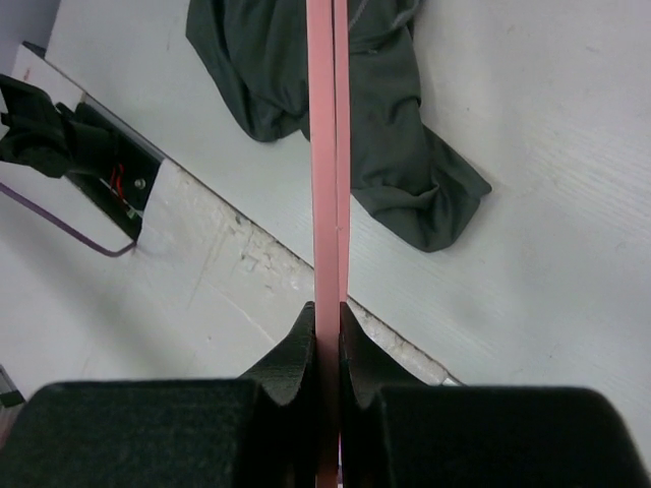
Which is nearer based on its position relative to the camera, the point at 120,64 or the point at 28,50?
the point at 120,64

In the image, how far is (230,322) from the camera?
18.02 inches

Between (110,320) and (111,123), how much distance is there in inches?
10.84

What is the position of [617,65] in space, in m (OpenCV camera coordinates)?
(0.207, -0.134, 0.288)

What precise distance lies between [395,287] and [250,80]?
0.248 m

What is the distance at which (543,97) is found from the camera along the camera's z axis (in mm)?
310

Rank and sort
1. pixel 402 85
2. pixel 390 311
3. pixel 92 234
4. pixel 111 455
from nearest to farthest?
1. pixel 111 455
2. pixel 402 85
3. pixel 390 311
4. pixel 92 234

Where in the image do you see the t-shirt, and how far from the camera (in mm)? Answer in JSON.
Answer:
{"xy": [407, 153], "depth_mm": 339}

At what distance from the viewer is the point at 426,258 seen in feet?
1.168

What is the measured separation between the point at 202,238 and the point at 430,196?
27.4cm

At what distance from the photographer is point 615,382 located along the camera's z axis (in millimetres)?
294

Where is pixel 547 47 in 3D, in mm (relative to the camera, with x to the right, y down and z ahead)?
(167, -158, 308)

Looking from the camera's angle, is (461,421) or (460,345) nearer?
(461,421)

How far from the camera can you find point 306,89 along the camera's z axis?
0.364 m

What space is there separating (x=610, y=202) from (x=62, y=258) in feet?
2.306

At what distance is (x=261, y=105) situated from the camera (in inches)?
16.32

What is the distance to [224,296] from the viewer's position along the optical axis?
46.0cm

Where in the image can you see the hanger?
(328,153)

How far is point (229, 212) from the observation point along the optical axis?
1.484 ft
